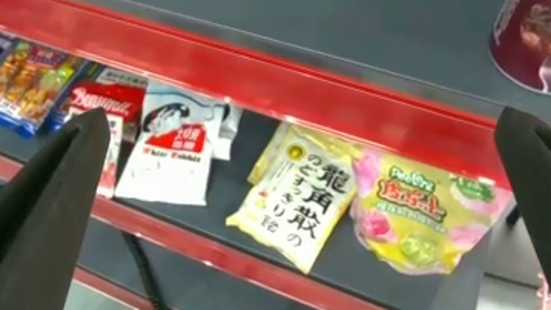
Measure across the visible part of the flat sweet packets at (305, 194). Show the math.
True size ≈ 12.4 cm
Endpoints: (264, 171), (342, 216)
Apparent size = √((342 − 264)² + (216 − 171)²) = 90 px
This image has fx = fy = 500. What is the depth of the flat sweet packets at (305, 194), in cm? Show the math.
Depth = focal length × true size / apparent size = 500 × 12.4 / 90 = 68.9 cm
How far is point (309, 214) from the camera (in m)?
0.672
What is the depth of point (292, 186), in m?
0.691
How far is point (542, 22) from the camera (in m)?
0.242
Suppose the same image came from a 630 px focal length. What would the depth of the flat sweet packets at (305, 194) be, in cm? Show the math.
Depth = focal length × true size / apparent size = 630 × 12.4 / 90 = 86.8 cm
